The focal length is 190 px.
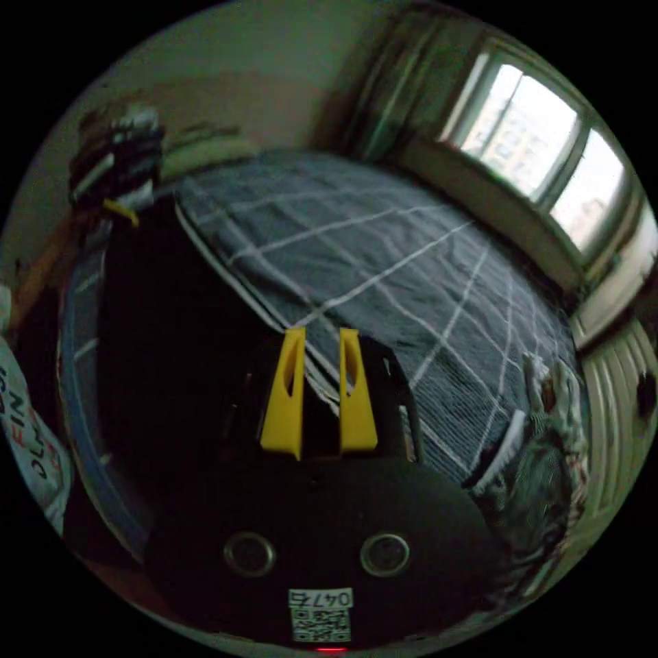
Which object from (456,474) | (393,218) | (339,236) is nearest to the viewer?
(456,474)

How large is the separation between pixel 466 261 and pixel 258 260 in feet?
2.55

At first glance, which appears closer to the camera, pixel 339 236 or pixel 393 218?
pixel 339 236

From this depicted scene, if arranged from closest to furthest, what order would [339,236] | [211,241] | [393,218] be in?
[211,241], [339,236], [393,218]

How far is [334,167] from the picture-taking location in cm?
91.1

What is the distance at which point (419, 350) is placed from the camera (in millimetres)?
354

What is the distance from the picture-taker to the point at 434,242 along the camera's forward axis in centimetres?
64.3

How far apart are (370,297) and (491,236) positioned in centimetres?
156.9

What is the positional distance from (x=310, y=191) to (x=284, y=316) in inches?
22.93

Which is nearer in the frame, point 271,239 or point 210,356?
point 210,356

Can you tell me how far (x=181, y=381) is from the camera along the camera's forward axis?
0.22m

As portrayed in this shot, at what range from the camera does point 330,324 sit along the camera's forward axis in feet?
1.09

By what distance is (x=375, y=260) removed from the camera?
0.47 m

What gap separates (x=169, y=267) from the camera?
0.985ft

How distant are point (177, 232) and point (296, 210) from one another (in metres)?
0.34

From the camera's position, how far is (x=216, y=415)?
217mm

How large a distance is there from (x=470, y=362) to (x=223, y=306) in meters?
0.52

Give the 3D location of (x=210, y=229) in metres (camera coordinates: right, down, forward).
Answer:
(-0.300, -0.256, 0.382)

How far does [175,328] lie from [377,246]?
515 millimetres

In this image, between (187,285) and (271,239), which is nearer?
(187,285)

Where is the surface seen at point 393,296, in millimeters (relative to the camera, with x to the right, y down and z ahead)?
(137, -83, 414)

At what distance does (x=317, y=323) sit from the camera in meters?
0.33

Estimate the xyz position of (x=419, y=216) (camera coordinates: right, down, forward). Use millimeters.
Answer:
(414, -547, 755)
